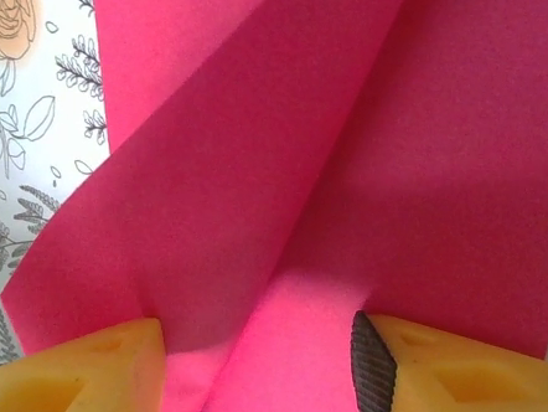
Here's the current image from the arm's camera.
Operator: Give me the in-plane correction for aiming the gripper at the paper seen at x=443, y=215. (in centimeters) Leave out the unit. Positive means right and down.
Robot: [2.9, -3.0]
